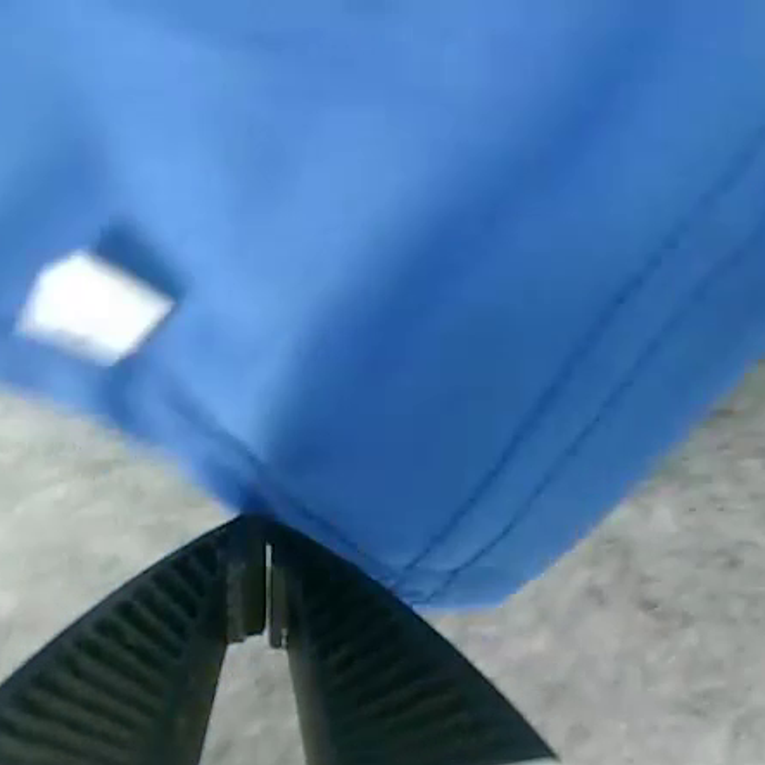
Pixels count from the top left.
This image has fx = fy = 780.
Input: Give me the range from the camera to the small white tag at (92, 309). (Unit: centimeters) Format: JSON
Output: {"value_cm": 12}
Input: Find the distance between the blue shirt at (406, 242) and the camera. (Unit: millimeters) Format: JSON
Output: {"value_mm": 104}
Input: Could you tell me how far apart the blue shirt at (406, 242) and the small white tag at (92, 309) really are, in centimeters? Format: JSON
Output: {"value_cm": 5}
